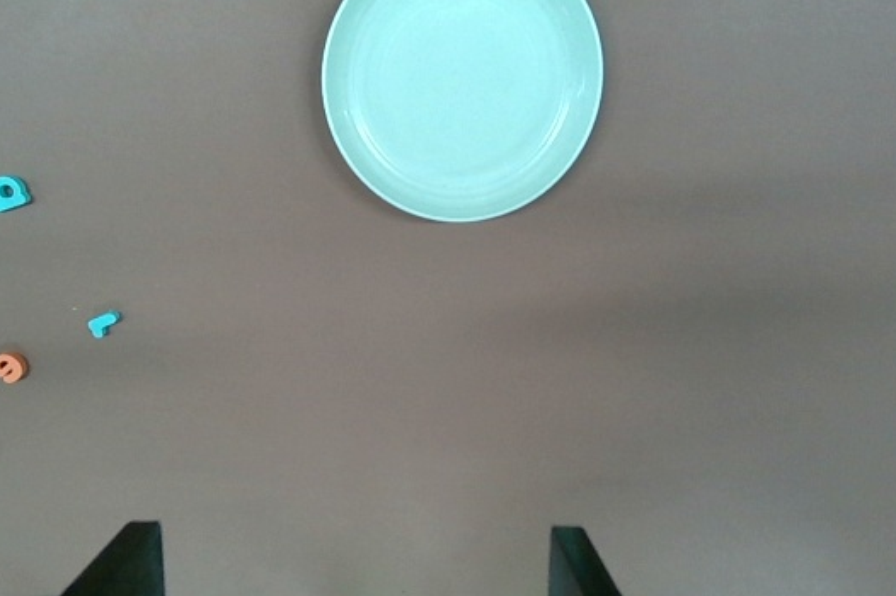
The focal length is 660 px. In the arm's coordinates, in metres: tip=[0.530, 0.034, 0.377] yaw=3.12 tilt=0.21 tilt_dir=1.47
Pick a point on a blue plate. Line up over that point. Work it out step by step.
Blue plate: pixel (464, 51)
Going straight down, the gripper lands at: (394, 224)
Offset right in the image: about 0.053 m
Offset up in the image: about 0.128 m
Image right, in the arm's axes = (cos(yaw), sin(yaw)) = (cos(3.12), sin(3.12)) = (-1.000, 0.022)
Image up, in the arm's axes = (-sin(yaw), cos(yaw)) = (-0.022, -1.000)
Move = offset right * image right + offset up * image up = 0.053 * (-1.000, 0.022) + 0.128 * (-0.022, -1.000) = (-0.056, -0.127) m
Target = tip + move = (0.530, 0.034) + (-0.056, -0.127) = (0.474, -0.093) m
Distance to move = sqrt((-0.056)^2 + (-0.127)^2) = 0.139 m
Lined up to begin with (within 0.02 m)? 0.139 >= 0.02, so no
